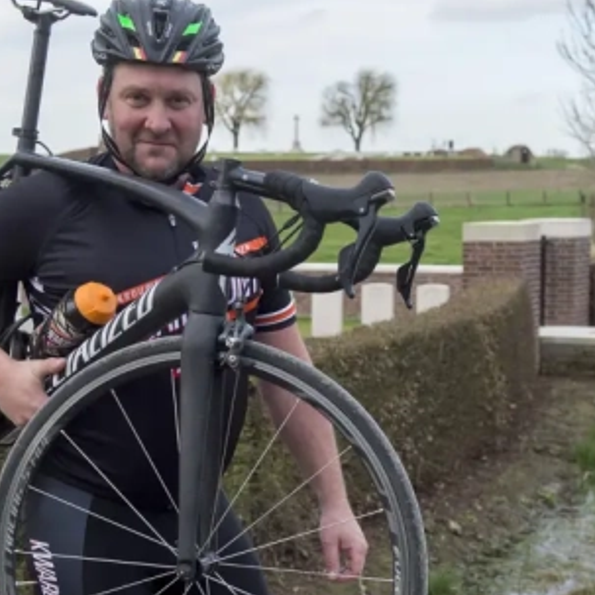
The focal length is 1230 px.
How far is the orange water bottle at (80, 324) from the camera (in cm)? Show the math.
Opposite edges: (31, 355), (112, 290)
True size ≈ 21.6 cm
Size in the image = √((112 − 31)² + (355 − 290)²) = 104 px
Distance from the camera = focal length × true size ÷ size in the image = 1230 × 21.6 ÷ 104 = 255.5 cm
